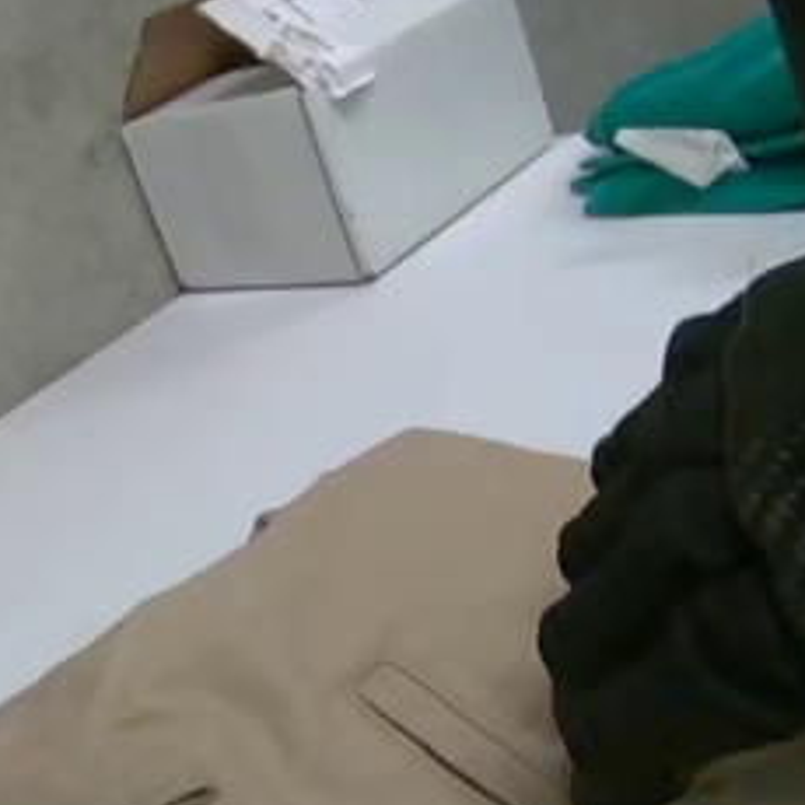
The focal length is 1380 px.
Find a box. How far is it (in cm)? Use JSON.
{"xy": [327, 106], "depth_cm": 73.0}
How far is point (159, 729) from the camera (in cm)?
30.6
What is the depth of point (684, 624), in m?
0.22
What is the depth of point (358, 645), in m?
0.32
